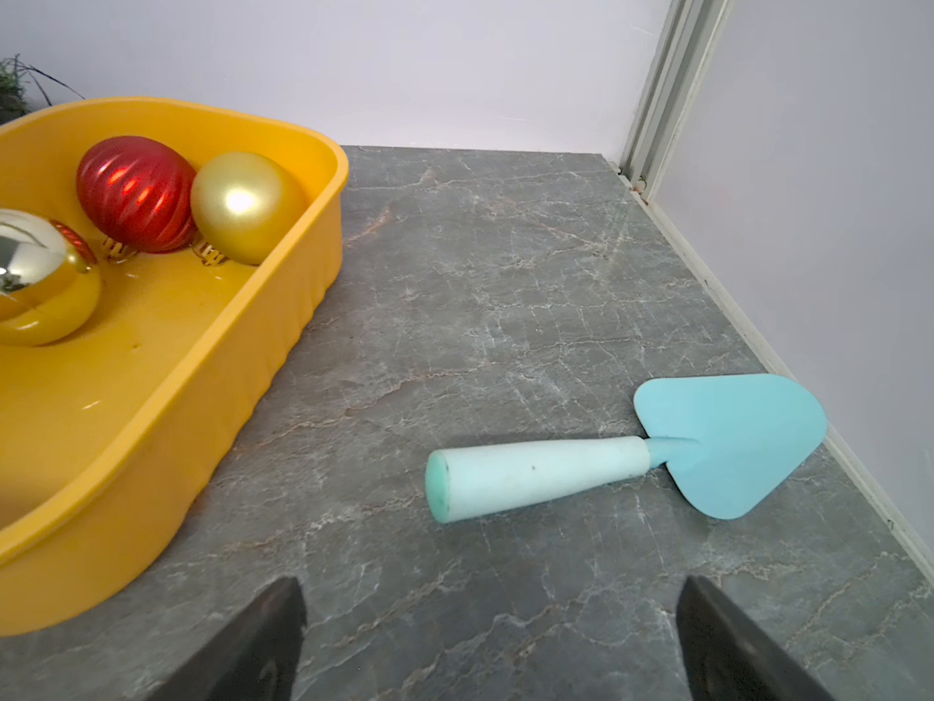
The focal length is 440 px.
(1) For a viewer looking at a mirror reflection of this photo, which item sits on the left-hand side, the shiny gold bauble at pixel (x=13, y=263) or the shiny pale gold ornament at pixel (x=247, y=198)?
A) the shiny gold bauble
B) the shiny pale gold ornament
Solution: B
(2) In the camera image, which one lacks the other on its left side: the shiny gold bauble at pixel (x=13, y=263) or the shiny pale gold ornament at pixel (x=247, y=198)?
A) the shiny pale gold ornament
B) the shiny gold bauble
Solution: B
(3) Is the red bauble at pixel (x=134, y=179) lost if only the left half of the frame is kept?
A) yes
B) no
Solution: B
(4) Seen from the wrist camera, if a straight sideways move brings the gripper against the red bauble at pixel (x=134, y=179), which side of the red bauble at pixel (x=134, y=179), left or right, stays untouched?
A) right
B) left
Solution: B
